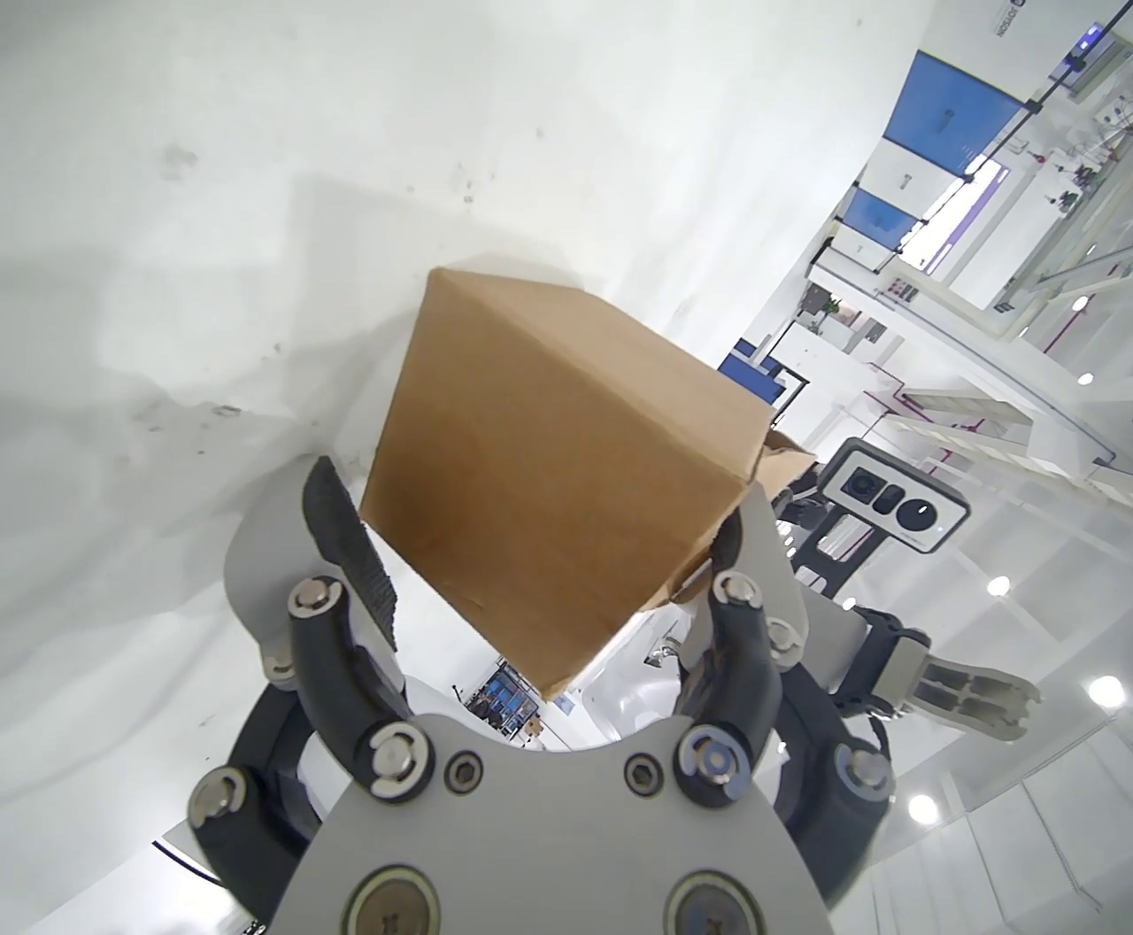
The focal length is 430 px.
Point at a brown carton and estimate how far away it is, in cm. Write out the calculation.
Location: (556, 468)
Edges: (397, 383), (691, 570)
Apparent size = sqrt((691 - 397)^2 + (570 - 383)^2) = 348 px
Actual size ≈ 8.3 cm
Depth = focal length * actual size / apparent size = 430 * 8.3 / 348 = 10.3 cm
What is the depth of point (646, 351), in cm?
12.1
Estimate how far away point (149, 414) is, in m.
0.065
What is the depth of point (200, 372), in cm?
6.8
